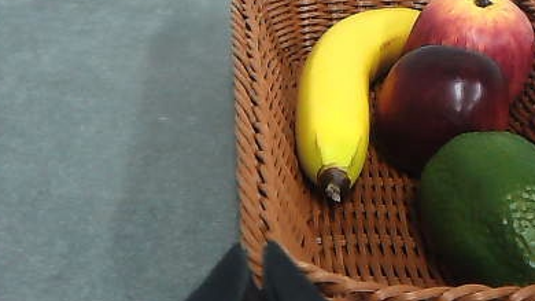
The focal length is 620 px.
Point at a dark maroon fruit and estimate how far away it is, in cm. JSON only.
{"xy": [441, 95], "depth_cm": 29.2}
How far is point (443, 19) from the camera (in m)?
0.340
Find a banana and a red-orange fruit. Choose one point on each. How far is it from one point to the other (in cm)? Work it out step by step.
Banana: at (339, 95), depth: about 31.3 cm
Red-orange fruit: at (475, 25), depth: about 33.2 cm
Gap across the image: about 8.4 cm
Depth gap = 33.2 - 31.3 = 1.9 cm
Straight-line distance = sqrt(gap across the image^2 + depth gap^2) = sqrt(8.4^2 + 1.9^2) = 8.6 cm
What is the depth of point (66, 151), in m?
0.337
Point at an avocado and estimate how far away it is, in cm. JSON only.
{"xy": [502, 208], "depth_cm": 23.5}
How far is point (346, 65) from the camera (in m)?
0.337
